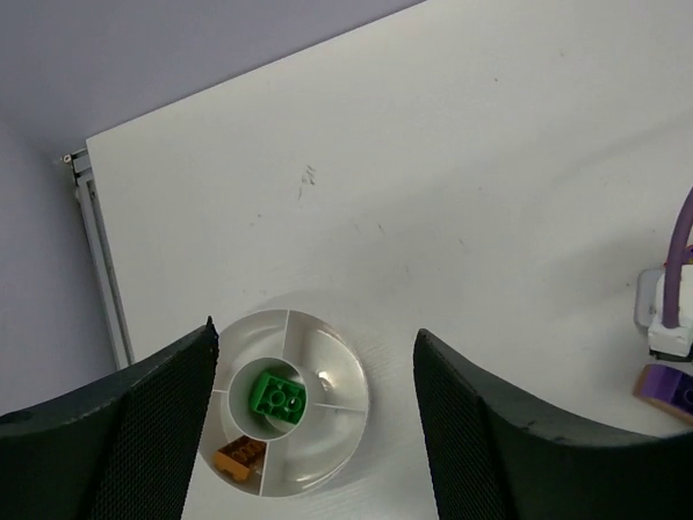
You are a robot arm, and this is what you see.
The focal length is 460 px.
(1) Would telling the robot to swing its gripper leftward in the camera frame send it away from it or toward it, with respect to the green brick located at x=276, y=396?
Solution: Toward it
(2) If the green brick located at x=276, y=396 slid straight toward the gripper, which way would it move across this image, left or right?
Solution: Right
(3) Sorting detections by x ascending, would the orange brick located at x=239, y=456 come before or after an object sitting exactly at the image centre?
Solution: Before
